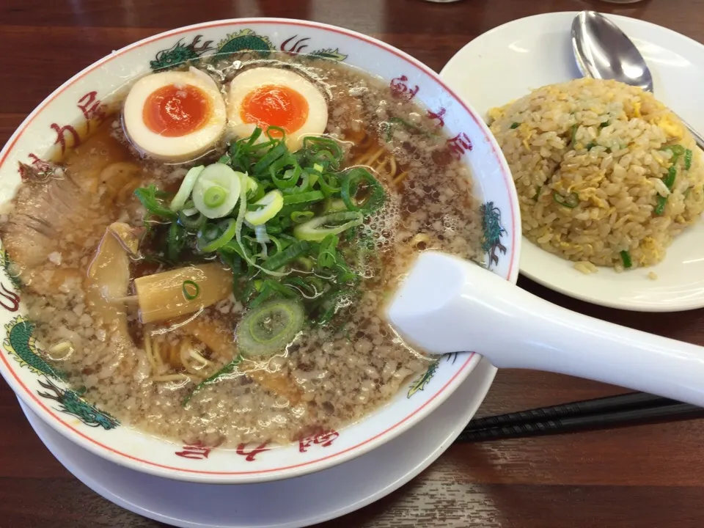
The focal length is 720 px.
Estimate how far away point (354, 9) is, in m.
0.407
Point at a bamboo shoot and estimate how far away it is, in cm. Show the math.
Pixel: (182, 291)
Opposite edges: (139, 302), (232, 278)
Apparent span = √((232 - 139)² + (302 - 278)²) = 96 px
True span ≈ 3.5 cm
Distance from the camera = focal length · true span / apparent span = 720 · 3.5 / 96 = 26.2 cm
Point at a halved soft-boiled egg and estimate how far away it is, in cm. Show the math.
Pixel: (175, 114)
Opposite edges: (123, 117), (226, 111)
Apparent span = √((226 - 123)² + (117 - 111)²) = 103 px
True span ≈ 4.4 cm
Distance from the camera = focal length · true span / apparent span = 720 · 4.4 / 103 = 30.8 cm
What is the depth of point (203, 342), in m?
0.263
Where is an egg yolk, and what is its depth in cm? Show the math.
Pixel: (275, 108)
Opposite edges: (242, 105), (307, 111)
Apparent span = √((307 - 242)² + (111 - 105)²) = 65 px
True span ≈ 2.8 cm
Distance from the camera = focal length · true span / apparent span = 720 · 2.8 / 65 = 31.0 cm
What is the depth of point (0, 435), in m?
0.274
